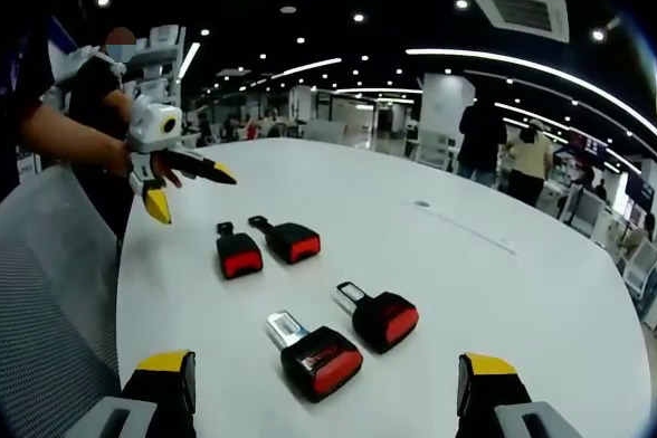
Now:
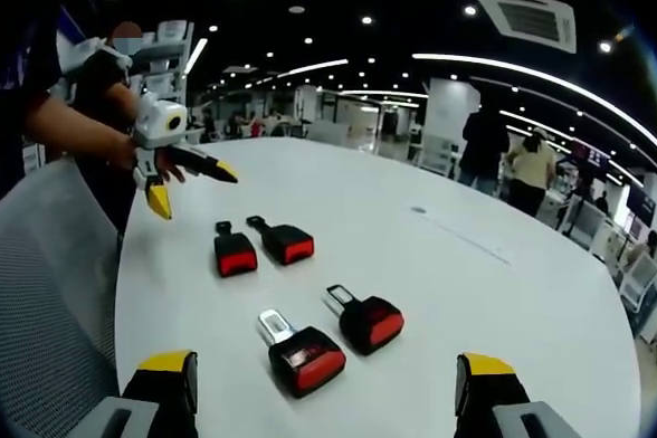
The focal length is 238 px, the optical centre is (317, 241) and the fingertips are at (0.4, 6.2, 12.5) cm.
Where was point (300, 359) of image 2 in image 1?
[316, 362]
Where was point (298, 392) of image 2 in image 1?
[315, 397]
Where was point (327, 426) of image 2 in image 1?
[346, 429]
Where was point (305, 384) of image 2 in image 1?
[322, 388]
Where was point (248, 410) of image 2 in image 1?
[261, 417]
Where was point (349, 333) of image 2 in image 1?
[363, 331]
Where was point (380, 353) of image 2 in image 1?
[396, 350]
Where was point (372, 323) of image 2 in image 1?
[387, 320]
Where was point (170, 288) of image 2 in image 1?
[171, 293]
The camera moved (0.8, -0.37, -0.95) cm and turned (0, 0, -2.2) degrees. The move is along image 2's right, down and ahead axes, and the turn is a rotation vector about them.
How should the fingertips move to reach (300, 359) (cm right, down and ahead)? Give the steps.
Same point in image 1: (316, 362)
Lens distortion: too large to triangulate
Depth: about 16.0 cm
Right of the camera: about -1.3 cm
Down from the camera: about 8.7 cm
From the fingertips = (right, down, depth) - fingertips = (-1.3, 8.7, 16.0) - (0.4, 6.2, 12.5) = (-1.7, 2.5, 3.5) cm
If I closed now, would that point be between the fingertips? no
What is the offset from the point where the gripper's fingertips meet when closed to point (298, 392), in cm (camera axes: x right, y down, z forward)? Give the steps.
Same point in image 1: (315, 397)
Lens distortion: too large to triangulate
Depth: about 15.3 cm
Right of the camera: about -1.4 cm
Down from the camera: about 11.4 cm
From the fingertips = (right, down, depth) - fingertips = (-1.4, 11.4, 15.3) - (0.4, 6.2, 12.5) = (-1.8, 5.2, 2.8) cm
If I closed now, would that point be between the fingertips? no
